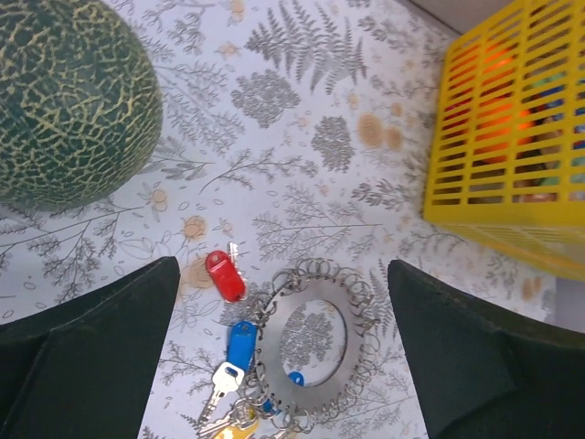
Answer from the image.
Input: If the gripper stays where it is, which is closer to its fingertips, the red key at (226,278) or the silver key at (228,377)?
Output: red key
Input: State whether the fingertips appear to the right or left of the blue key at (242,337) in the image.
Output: right
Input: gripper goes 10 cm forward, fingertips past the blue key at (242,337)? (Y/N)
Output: Y
